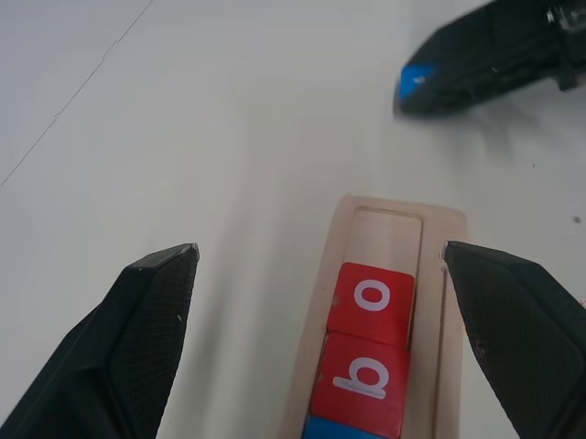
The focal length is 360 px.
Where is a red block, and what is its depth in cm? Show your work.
Pixel: (361, 386)
Edges: (319, 374), (405, 395)
Span in the image = √((405 − 319)² + (395 − 374)²) = 89 px
True span ≈ 3.0 cm
Distance = focal length × true span / span in the image = 360 × 3.0 / 89 = 12.1 cm
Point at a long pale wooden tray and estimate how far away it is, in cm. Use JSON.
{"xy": [389, 235], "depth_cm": 16.6}
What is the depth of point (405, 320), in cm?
13.5
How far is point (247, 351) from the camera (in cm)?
15.8
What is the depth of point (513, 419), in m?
0.070
